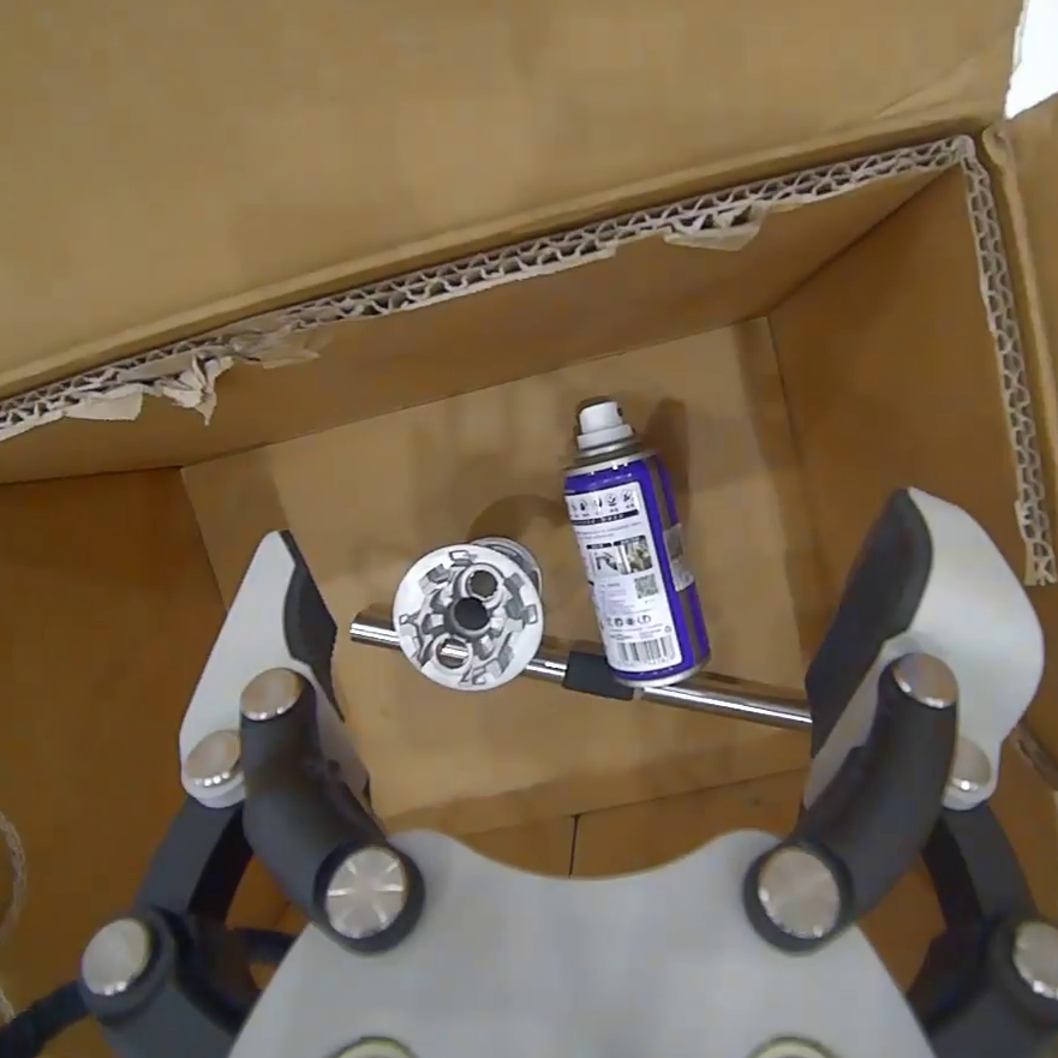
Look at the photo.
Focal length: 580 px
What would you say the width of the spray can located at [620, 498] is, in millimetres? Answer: About 40 millimetres.
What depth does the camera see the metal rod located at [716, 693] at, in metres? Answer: About 0.27 metres.
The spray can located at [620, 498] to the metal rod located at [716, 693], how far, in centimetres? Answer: I'd say 11 centimetres.
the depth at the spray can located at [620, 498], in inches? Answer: 9 inches or so.
